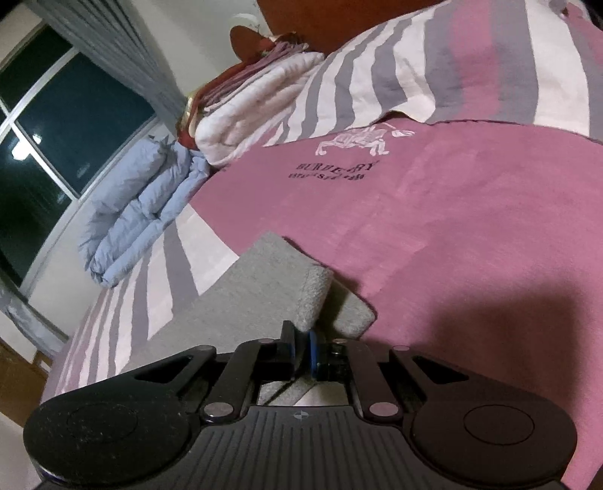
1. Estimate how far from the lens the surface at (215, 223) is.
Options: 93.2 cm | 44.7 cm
44.7 cm
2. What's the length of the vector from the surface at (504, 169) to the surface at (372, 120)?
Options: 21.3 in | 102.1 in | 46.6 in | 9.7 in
9.7 in
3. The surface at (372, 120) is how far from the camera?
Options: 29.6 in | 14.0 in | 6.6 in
14.0 in
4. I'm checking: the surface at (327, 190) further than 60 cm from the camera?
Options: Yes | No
No
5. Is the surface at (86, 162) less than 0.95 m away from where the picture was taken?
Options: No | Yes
No
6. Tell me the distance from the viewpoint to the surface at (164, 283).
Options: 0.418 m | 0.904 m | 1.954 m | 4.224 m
0.418 m
